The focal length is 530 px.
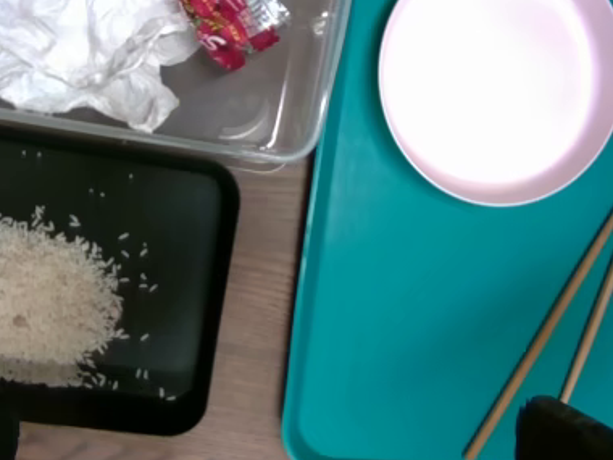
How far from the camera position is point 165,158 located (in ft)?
1.183

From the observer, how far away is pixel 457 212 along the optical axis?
0.408m

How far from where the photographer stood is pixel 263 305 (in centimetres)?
38.9

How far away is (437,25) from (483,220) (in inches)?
5.85

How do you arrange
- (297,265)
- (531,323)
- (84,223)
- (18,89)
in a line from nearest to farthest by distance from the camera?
(18,89), (84,223), (297,265), (531,323)

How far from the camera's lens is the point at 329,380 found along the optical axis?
1.321 ft

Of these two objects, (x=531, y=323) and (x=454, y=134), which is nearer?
(x=454, y=134)

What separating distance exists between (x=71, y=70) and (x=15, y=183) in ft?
0.291

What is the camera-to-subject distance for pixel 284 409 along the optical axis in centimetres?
38.8

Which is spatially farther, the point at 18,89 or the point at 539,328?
the point at 539,328

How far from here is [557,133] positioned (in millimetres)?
411

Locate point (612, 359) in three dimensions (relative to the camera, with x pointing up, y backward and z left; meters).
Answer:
(-0.106, -0.443, -0.250)

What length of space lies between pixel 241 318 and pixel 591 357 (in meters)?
0.287

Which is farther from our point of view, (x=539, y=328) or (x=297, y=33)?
(x=539, y=328)

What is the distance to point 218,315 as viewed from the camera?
1.226 ft

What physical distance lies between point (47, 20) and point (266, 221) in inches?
7.72

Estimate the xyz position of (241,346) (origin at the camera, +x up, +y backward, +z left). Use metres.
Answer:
(-0.087, -0.389, 0.049)

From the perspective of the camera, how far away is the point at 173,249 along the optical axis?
0.372 meters

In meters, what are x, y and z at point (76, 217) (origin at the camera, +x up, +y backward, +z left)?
(0.009, -0.356, 0.161)

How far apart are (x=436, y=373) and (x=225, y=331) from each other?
6.65 inches

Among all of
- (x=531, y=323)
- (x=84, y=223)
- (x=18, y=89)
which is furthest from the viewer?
(x=531, y=323)

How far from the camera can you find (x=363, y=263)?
0.399m

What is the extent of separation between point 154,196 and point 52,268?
0.287 ft
